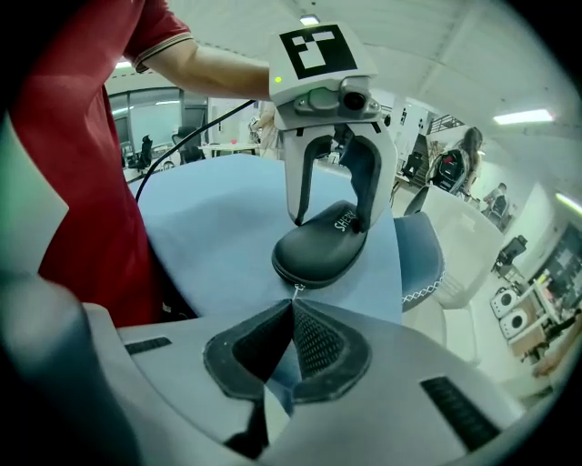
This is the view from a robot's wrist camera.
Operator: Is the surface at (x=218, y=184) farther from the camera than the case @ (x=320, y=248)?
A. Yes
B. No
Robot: A
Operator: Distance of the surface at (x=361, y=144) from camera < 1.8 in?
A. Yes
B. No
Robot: B
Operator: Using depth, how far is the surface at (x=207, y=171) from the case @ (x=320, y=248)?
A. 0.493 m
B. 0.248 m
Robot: A
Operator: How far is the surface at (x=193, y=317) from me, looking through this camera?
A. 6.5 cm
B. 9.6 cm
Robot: B
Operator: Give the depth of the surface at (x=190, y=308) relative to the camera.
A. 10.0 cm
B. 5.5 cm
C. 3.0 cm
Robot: A
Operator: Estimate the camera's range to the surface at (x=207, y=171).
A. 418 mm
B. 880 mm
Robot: A
